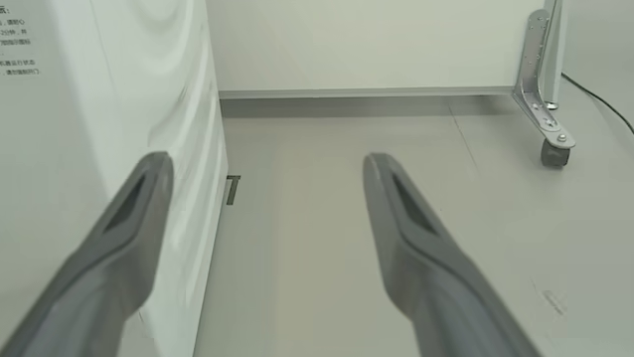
How far off is the spot at pixel (479,303) from the machine seen at (90,15)?
=> 0.322 metres.
the depth at the spot at pixel (479,303)?
=> 0.077 metres.
Which one is deeper in the image, the spot at pixel (435,110) or the machine seen at (90,15)?
=> The spot at pixel (435,110).
